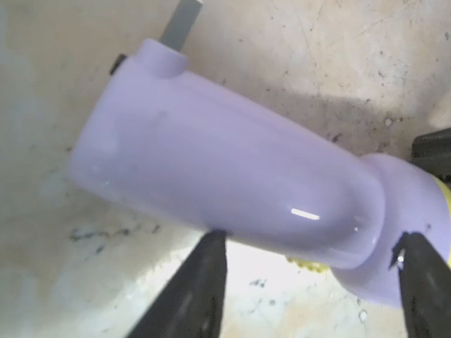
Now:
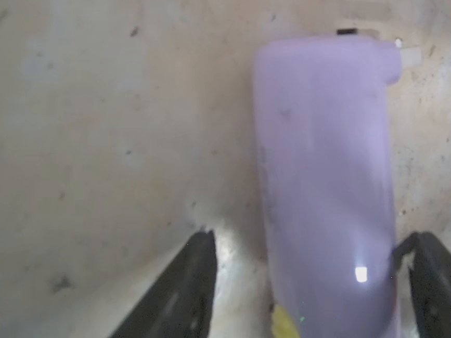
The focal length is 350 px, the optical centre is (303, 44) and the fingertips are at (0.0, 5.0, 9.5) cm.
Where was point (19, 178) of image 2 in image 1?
[92, 36]
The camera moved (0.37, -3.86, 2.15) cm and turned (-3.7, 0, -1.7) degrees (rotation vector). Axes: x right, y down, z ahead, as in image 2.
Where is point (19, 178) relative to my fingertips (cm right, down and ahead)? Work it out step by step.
Match in image 1: (92, 36)
Lens distortion: small
Without the rotation = (92, 36) rotated by (3.7, 0, 1.7) degrees = (92, 7)
Shift in y = 7 − 178 = -171 px
Pixels from centre = 7 − 44 = -37 px
Depth = (focal length × move down − pixels from centre × move ahead) / shift = (350 × (-3.86) − (-37) × 2.15) / (-171) = (-1351 − (-79.55)) / (-171) = -1271.45 / (-171) = 7.4 cm
Right of the camera ≈ -6.1 cm
Down from the camera ≈ 2.6 cm
From the fingertips = (right, down, depth) − fingertips = (-6.1, 2.6, 7.4) − (0.0, 5.0, 9.5) = (-6.1, -2.4, -2.1) cm
Between the fingers? no
